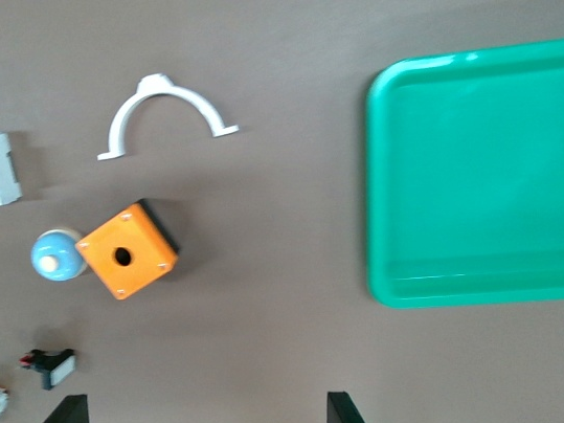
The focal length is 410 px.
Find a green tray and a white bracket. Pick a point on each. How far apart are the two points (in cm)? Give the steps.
Green tray: at (468, 126), depth ≈ 42.1 cm
White bracket: at (156, 84), depth ≈ 41.9 cm
Offset across the image ≈ 32.9 cm
Depth offset = 42.1 - 41.9 = 0.2 cm
Straight-line distance = sqrt(offset across the image^2 + depth offset^2) = sqrt(32.9^2 + 0.2^2) = 32.9 cm
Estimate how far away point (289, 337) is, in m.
0.52
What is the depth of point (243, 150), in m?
0.45
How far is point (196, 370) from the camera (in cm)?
54.8
